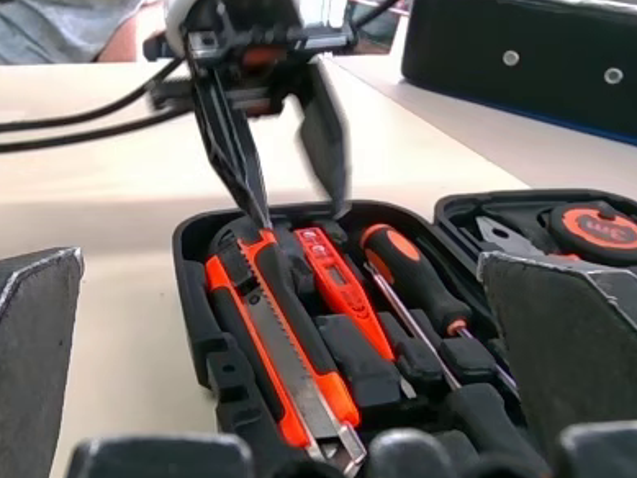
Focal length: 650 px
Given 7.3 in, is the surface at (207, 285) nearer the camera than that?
No
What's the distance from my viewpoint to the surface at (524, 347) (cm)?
Approximately 9.6 cm
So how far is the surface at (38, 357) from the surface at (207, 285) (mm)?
Approximately 210 mm
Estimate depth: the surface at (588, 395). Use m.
Approximately 0.079 m
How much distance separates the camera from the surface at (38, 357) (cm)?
Approximately 7.6 cm
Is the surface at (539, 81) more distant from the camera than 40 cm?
Yes
